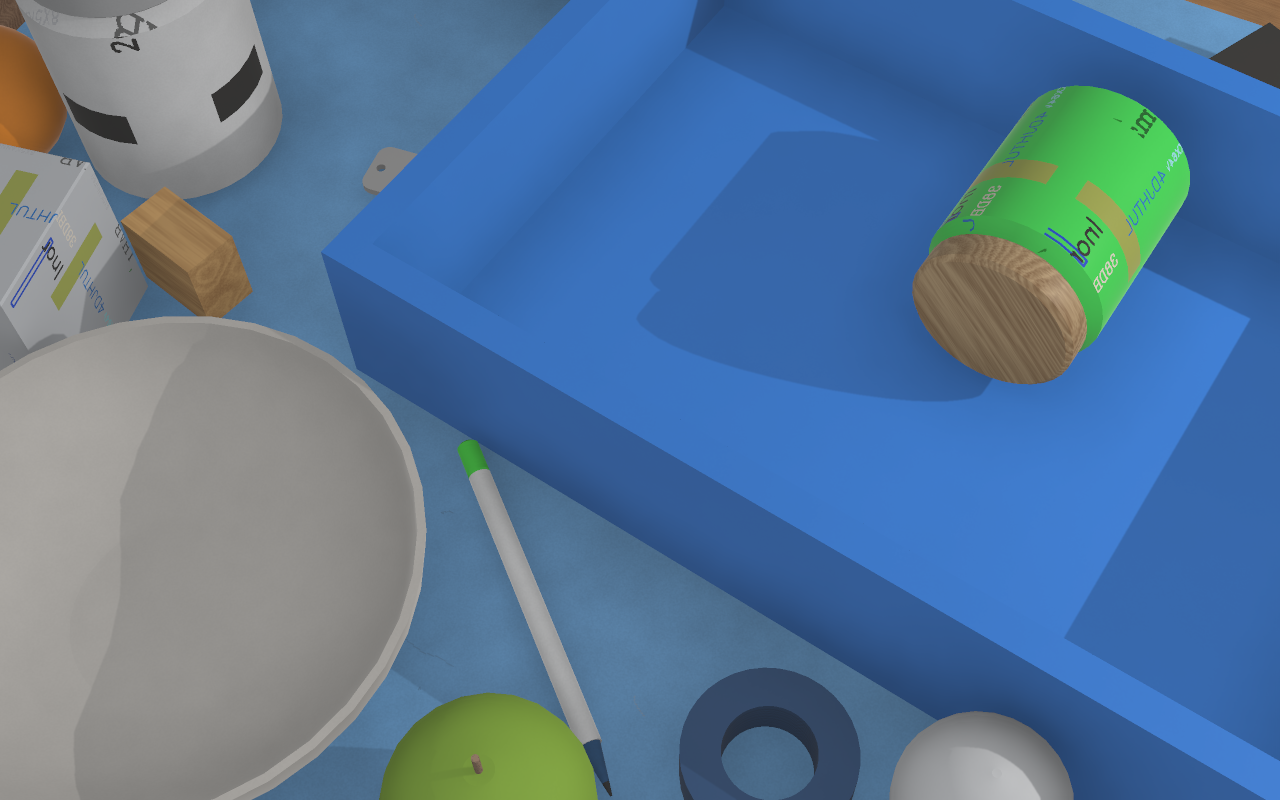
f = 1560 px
Query: whether the jar near (1051, 234) is farther from the viewer than the spot at pixel (1179, 220)
Result: No.
Query: Judging from the image, how far is the pen near (534, 607) from the jar near (1051, 234), in mm?
Result: ~226 millimeters
Query: Give me the range from the camera to the block near (187, 255). Use mm.
Result: That's 603 millimeters.
Query: The spot at pixel (880, 502) to the block near (187, 255), how far, in mm?
Result: 281 millimeters
Query: How far into the scene is the spot at pixel (139, 770), counting from the camera, in mm?
Result: I'd estimate 521 millimeters.
Query: What's the depth of the pen near (534, 607) in this frame, in mm?
Result: Looks like 552 millimeters.
Query: Distance of the spot at pixel (569, 471) from the lens, in mm?
Result: Estimated at 566 millimeters.
Query: Calculate the distance from the spot at pixel (1179, 220) to the spot at pixel (203, 503). Use mm.
Result: It's about 407 millimeters.
